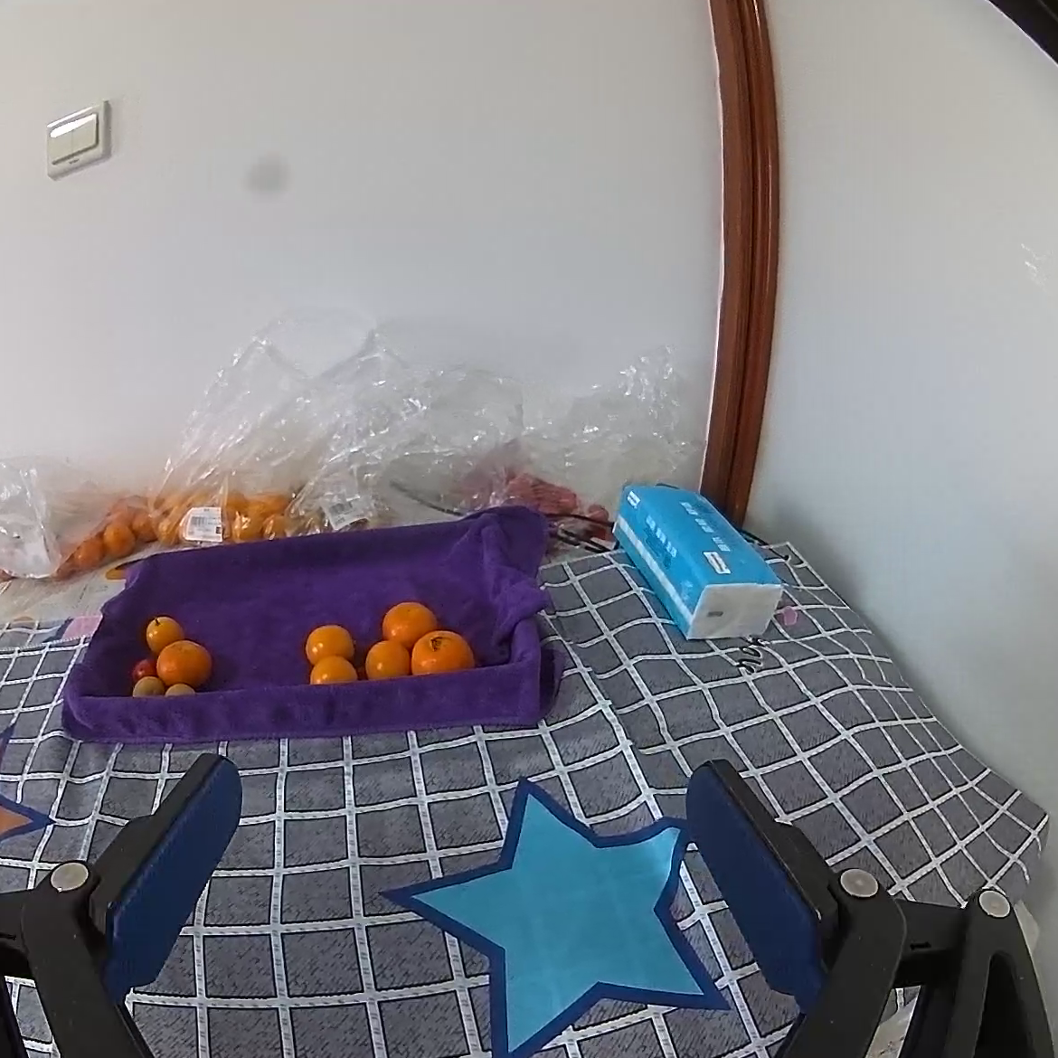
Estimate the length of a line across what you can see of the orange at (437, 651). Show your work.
True size ≈ 3.8 cm
Opposite edges: (412, 654), (470, 648)
Apparent size = √((470 - 412)² + (654 - 648)²) = 58 px
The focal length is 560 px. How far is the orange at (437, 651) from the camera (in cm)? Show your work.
Depth = focal length · true size / apparent size = 560 · 3.8 / 58 = 36.7 cm
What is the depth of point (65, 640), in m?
0.422
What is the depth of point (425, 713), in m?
0.346
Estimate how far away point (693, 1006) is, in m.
0.196
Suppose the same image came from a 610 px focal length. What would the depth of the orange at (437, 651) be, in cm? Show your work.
Depth = focal length · true size / apparent size = 610 · 3.8 / 58 = 40.0 cm
